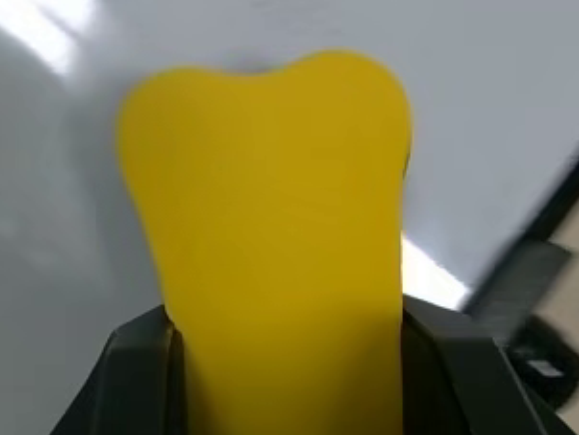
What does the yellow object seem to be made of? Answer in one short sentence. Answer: It looks like it is made of foam or a similar soft material, though that is hard to be sure of.
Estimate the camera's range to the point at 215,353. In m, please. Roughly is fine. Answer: approximately 0.09 m
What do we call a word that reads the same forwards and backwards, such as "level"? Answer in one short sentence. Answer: It is called a palindrome.
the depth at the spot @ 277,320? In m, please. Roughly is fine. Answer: approximately 0.09 m
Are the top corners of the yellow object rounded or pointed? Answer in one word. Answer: Rounded
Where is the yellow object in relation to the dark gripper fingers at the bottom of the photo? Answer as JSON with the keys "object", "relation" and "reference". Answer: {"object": "yellow object", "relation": "between", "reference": "dark gripper fingers"}
